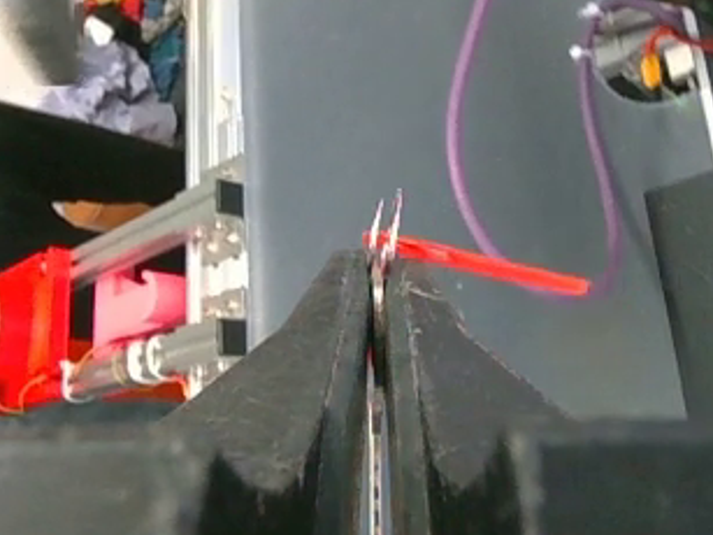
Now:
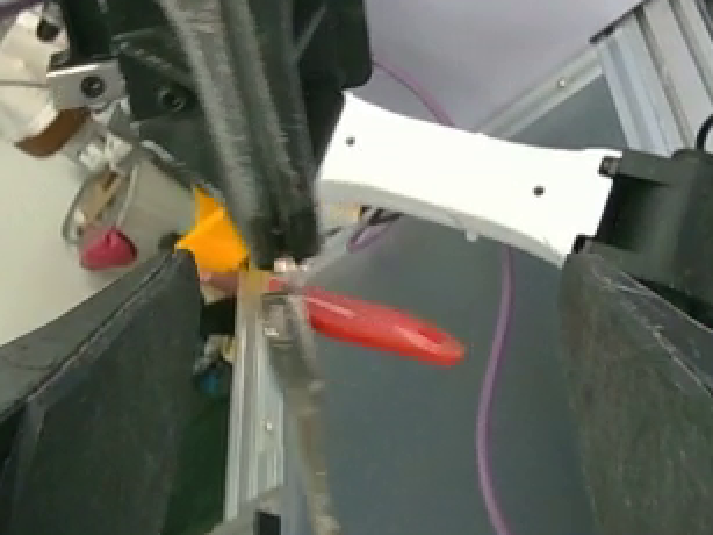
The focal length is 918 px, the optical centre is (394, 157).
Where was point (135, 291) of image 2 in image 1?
on the gripper
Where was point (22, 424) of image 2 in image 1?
on the gripper
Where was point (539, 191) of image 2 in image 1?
out of view
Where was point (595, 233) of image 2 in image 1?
out of view
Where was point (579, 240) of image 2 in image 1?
out of view
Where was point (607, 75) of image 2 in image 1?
out of view
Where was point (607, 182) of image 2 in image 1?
out of view
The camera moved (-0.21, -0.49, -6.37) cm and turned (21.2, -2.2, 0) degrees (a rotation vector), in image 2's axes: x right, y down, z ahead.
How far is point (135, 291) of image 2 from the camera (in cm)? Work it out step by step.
Match in image 1: it moves with the camera, so can't triangulate
Estimated depth: about 12.0 cm
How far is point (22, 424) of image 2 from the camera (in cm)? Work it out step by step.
Match in image 1: it moves with the camera, so can't triangulate
Estimated depth: about 7.9 cm
